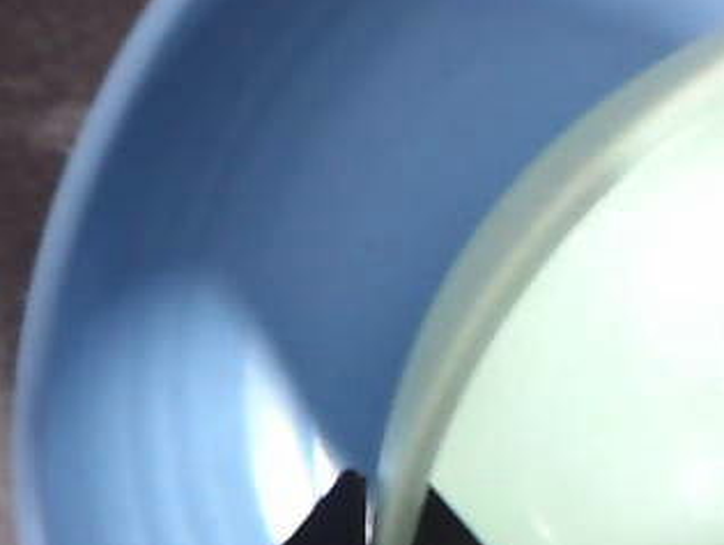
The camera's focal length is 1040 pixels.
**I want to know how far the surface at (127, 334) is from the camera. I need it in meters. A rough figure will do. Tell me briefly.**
The surface at (127, 334) appears at a camera distance of 0.14m.

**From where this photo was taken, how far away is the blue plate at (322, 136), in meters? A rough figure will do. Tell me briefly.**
The range from the camera to the blue plate at (322, 136) is 0.15m.

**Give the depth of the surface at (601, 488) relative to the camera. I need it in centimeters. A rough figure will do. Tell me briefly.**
The depth of the surface at (601, 488) is 17cm.

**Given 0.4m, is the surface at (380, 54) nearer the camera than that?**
Yes

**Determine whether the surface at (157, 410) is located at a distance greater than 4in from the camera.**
Yes

